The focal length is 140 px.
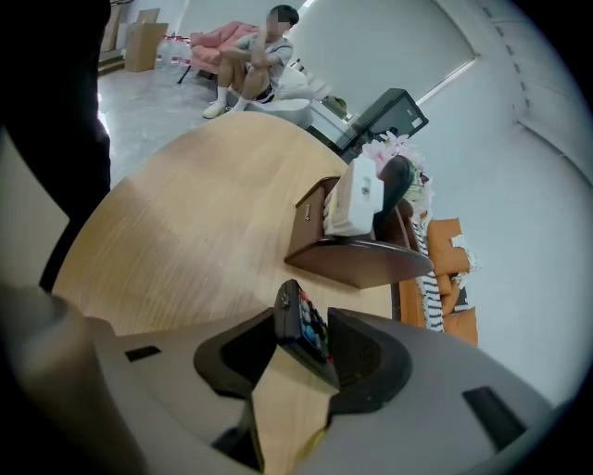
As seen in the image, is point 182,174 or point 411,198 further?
point 411,198

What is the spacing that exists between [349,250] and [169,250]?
17.1 centimetres

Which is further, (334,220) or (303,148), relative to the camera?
(303,148)

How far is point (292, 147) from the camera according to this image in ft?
0.960

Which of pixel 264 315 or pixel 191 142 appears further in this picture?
pixel 191 142

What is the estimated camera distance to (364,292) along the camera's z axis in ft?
0.758

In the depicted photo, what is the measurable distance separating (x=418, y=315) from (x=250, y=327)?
1.146 m

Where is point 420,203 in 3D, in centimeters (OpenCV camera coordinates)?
(24.4, -6.9, 22.4)

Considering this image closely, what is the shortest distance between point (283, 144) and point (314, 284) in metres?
0.296

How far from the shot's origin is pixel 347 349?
6.7cm

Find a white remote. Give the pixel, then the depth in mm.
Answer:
(352,204), 80 mm

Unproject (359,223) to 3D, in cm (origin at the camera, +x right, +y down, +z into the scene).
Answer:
(3.7, -0.9, 8.0)

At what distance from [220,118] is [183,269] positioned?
0.294 meters

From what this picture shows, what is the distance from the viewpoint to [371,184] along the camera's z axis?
8.0 cm

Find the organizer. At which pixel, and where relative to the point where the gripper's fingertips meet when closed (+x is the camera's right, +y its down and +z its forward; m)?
(357, 256), offset (0.064, -0.035, 0.024)

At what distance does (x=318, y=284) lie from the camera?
0.185 meters

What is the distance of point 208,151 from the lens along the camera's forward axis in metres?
0.169

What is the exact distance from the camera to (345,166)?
0.427m

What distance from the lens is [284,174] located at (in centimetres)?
23.8
